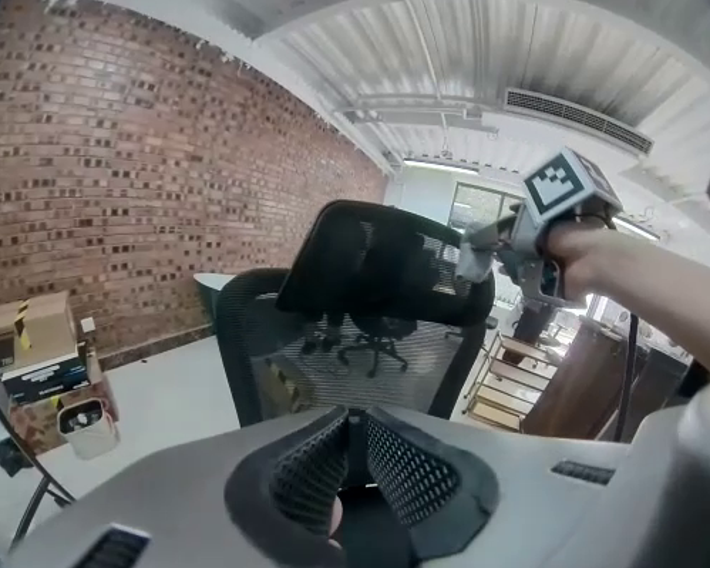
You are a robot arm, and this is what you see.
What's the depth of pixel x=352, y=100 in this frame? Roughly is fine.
207 cm
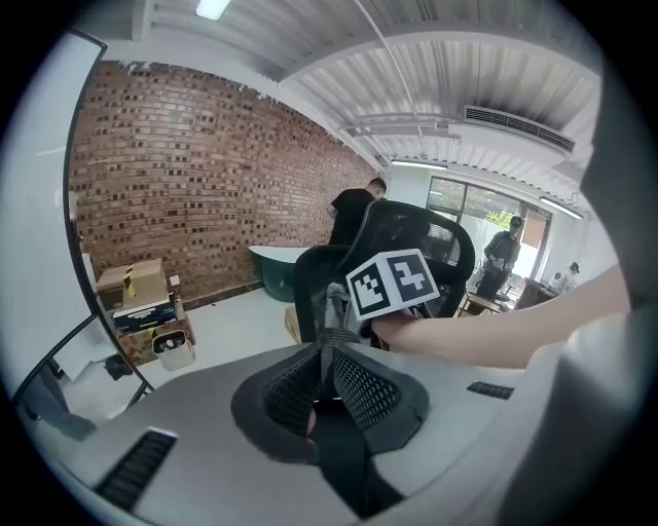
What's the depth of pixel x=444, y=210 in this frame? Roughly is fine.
302 cm
